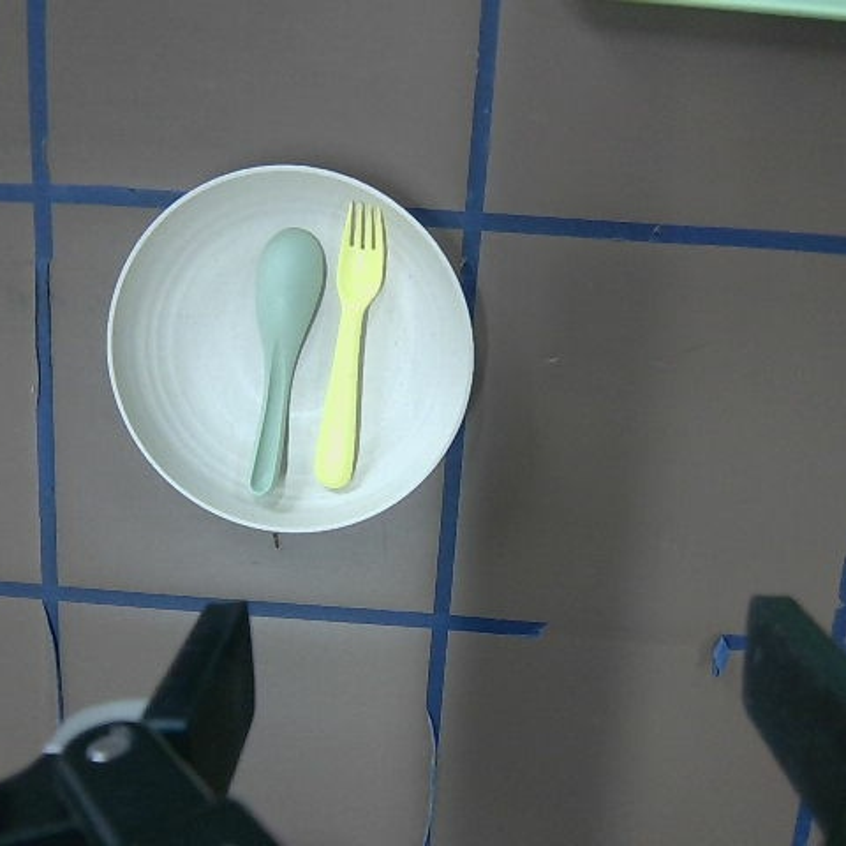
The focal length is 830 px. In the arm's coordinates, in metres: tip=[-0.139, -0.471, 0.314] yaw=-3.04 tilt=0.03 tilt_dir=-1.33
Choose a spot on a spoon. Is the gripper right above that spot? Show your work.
Spoon: at (291, 263)
Spot straight below the gripper: (473, 391)
Gap right in the image: about -0.096 m
Gap up in the image: about 0.072 m
Image right, in the arm's axes = (cos(yaw), sin(yaw)) = (cos(-3.04), sin(-3.04)) = (-0.995, -0.101)
Image up, in the arm's axes = (-sin(yaw), cos(yaw)) = (0.101, -0.995)
Move = gap right * image right + gap up * image up = -0.096 * (-0.995, -0.101) + 0.072 * (0.101, -0.995) = (0.103, -0.062) m
Goal = tip + move = (-0.139, -0.471) + (0.103, -0.062) = (-0.036, -0.533) m
Distance to move = sqrt(0.103^2 + (-0.062)^2) = 0.120 m
Lined up (within 0.02 m)? 0.120 >= 0.02, so no
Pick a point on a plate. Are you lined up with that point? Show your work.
Plate: at (182, 333)
Spot straight below the gripper: (473, 391)
Gap right in the image: about -0.160 m
Gap up in the image: about 0.035 m
Image right, in the arm's axes = (cos(yaw), sin(yaw)) = (cos(-3.04), sin(-3.04)) = (-0.995, -0.101)
Image up, in the arm's axes = (-sin(yaw), cos(yaw)) = (0.101, -0.995)
Move = gap right * image right + gap up * image up = -0.160 * (-0.995, -0.101) + 0.035 * (0.101, -0.995) = (0.163, -0.019) m
Goal = tip + move = (-0.139, -0.471) + (0.163, -0.019) = (0.024, -0.490) m
Distance to move = sqrt(0.163^2 + (-0.019)^2) = 0.164 m
Lined up (within 0.02 m)? 0.164 >= 0.02, so no
